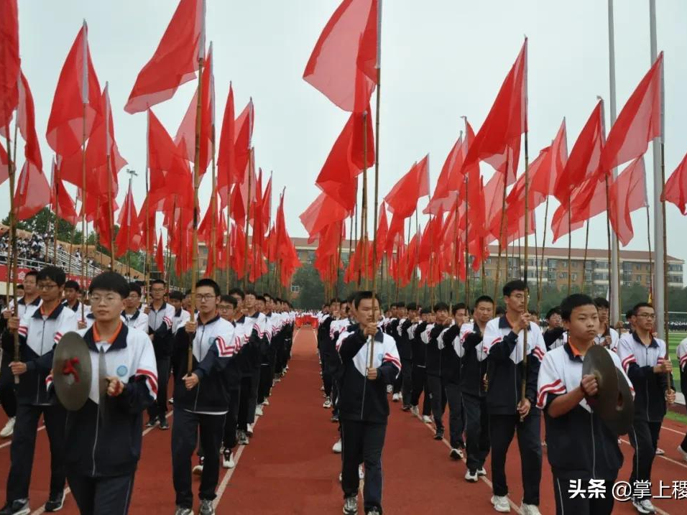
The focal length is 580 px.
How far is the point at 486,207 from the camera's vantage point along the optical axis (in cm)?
1191

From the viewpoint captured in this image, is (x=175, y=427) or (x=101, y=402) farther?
(x=175, y=427)

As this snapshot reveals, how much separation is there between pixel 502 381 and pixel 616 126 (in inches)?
160

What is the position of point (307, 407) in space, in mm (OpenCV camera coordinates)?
(-653, 2756, 10682)

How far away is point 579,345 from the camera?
344 cm

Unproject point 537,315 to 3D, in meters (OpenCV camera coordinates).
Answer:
(2.77, 0.83, 8.31)

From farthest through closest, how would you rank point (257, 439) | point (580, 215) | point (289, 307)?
1. point (289, 307)
2. point (580, 215)
3. point (257, 439)

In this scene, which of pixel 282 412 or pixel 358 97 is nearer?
pixel 358 97

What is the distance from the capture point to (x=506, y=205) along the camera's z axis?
10644 mm

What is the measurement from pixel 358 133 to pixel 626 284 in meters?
77.7

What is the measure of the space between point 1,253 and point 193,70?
61.9 feet

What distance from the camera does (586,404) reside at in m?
3.31

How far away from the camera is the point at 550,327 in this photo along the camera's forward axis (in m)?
8.55

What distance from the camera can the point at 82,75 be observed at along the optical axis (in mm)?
7230

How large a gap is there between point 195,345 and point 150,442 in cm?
295

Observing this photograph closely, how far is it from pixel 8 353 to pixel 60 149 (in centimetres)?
348

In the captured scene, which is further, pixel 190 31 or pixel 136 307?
pixel 136 307

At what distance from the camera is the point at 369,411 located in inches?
184

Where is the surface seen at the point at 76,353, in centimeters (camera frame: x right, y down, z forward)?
(-142, 51, 309)

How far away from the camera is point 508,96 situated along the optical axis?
267 inches

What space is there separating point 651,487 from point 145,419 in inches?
269

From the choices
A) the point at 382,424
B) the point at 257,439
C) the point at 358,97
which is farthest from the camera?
the point at 257,439

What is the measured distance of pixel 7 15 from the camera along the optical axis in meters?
5.59
